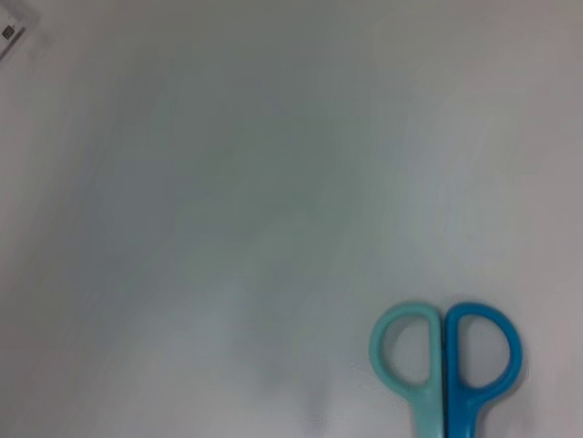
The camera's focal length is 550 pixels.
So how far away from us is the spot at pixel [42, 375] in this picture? 0.245m
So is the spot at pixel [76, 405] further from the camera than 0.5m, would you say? nope
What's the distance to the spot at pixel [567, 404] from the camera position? 0.197m
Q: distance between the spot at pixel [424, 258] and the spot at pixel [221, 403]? 0.101m
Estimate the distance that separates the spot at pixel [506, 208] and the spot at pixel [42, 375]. 0.206m
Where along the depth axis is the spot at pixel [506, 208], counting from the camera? 0.204m
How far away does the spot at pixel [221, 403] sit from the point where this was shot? 0.226m
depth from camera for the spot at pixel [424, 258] 0.210m
